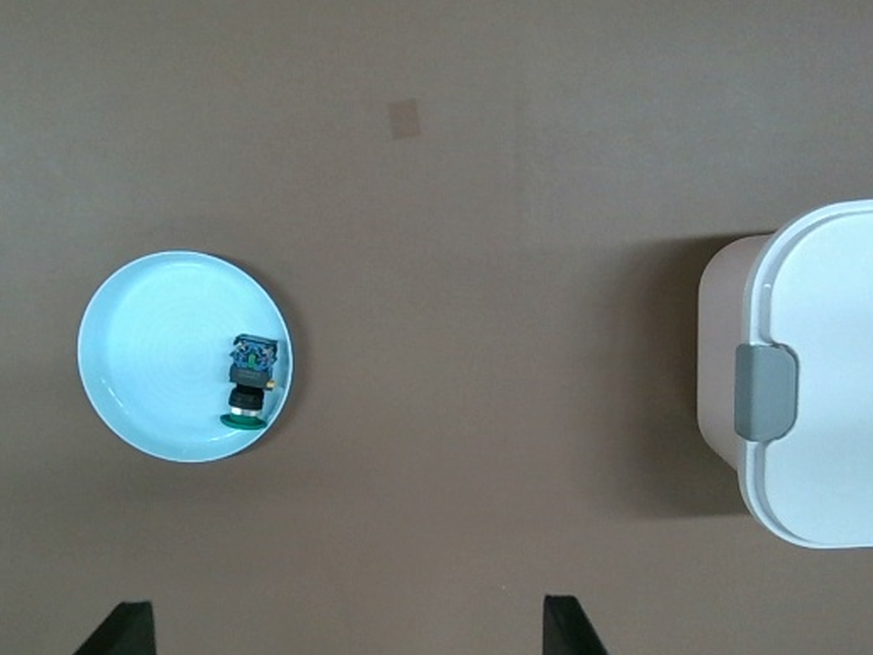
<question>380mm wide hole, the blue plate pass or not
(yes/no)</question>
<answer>Yes.</answer>
